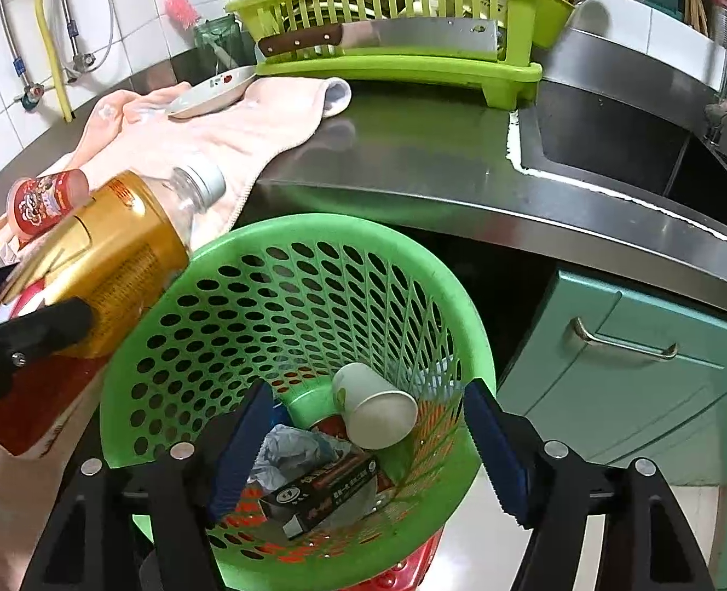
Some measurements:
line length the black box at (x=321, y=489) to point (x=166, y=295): 8.0 inches.
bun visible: 0.
